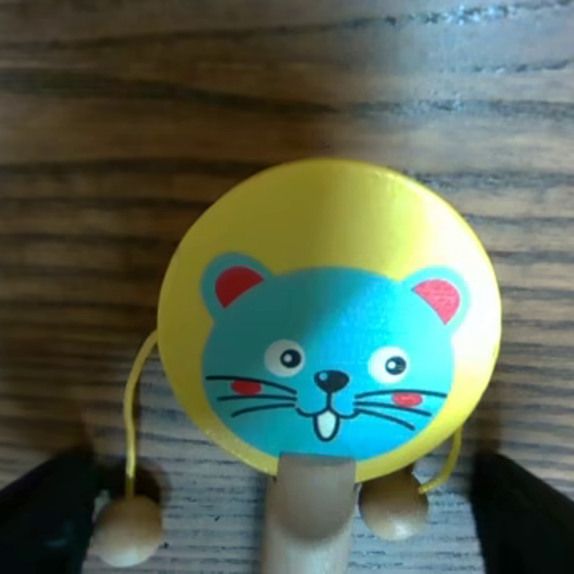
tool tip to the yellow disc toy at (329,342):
0.03 m.
